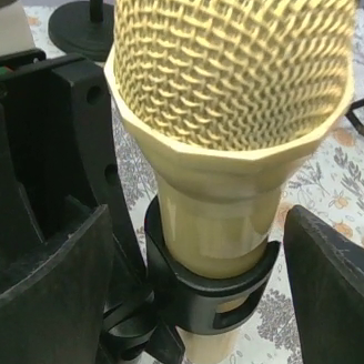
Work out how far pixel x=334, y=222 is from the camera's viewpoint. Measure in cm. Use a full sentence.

Along the camera's viewing axis, pixel x=334, y=222 is 47.9 cm out.

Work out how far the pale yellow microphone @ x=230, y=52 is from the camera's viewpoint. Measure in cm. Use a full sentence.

Along the camera's viewing axis, the pale yellow microphone @ x=230, y=52 is 8.0 cm out.

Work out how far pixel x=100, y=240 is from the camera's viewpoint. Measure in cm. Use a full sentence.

Along the camera's viewing axis, pixel x=100, y=240 is 13.5 cm out.

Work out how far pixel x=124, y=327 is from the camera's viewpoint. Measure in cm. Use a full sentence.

Along the camera's viewing axis, pixel x=124, y=327 is 18.3 cm out.

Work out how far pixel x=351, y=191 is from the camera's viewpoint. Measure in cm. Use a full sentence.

Along the camera's viewing axis, pixel x=351, y=191 is 51.2 cm out.

